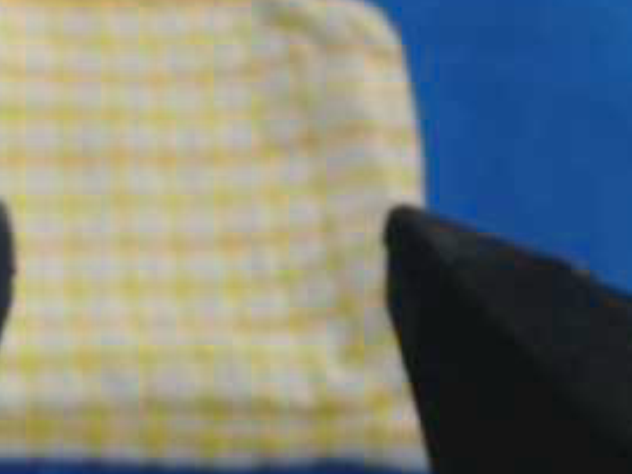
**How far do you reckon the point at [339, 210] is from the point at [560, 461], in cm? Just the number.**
29.9

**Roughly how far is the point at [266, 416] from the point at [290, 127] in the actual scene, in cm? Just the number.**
8.6

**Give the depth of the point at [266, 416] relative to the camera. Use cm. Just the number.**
35.7

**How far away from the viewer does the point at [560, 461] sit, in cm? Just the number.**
9.6

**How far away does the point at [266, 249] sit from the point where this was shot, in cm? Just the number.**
38.3

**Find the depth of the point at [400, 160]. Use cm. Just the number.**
40.5

